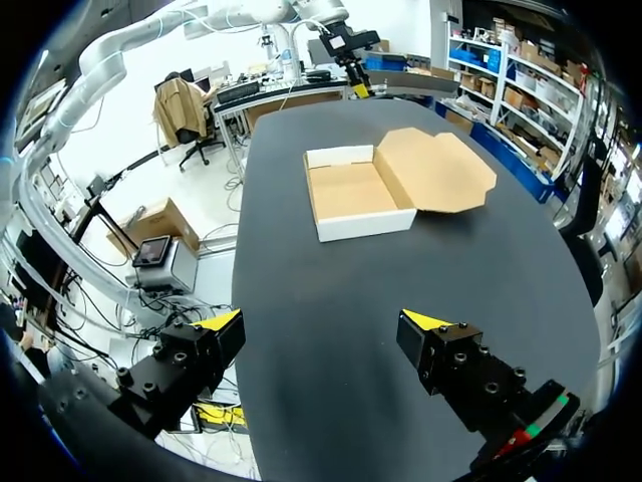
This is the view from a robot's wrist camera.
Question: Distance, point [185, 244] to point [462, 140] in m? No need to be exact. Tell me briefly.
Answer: The real-world distance between point [185, 244] and point [462, 140] is approximately 1.4 m.

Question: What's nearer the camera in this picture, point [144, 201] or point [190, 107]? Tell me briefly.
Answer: Of point [144, 201] and point [190, 107], the lower depth value goes to point [190, 107].

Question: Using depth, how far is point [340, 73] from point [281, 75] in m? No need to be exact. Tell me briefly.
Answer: Straight-line distance, point [340, 73] to point [281, 75]: 0.9 m.

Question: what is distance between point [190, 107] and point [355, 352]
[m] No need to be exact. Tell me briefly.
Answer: The distance of point [190, 107] from point [355, 352] is about 2.4 m.

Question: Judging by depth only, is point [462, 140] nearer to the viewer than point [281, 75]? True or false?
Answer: true

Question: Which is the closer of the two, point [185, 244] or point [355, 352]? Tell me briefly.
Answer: Of point [185, 244] and point [355, 352], nearest the camera position is point [355, 352].

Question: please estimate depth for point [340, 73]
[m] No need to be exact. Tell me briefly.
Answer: The range from the camera to point [340, 73] is 1.9 m.

